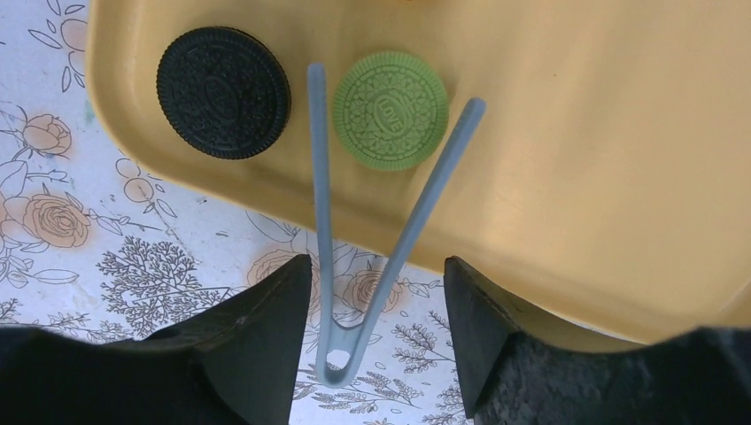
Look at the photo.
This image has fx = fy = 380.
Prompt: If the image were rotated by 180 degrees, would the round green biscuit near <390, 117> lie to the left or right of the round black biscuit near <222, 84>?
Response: left

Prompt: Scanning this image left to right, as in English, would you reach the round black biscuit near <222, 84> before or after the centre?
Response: before

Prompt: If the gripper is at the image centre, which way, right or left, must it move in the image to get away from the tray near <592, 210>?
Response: left

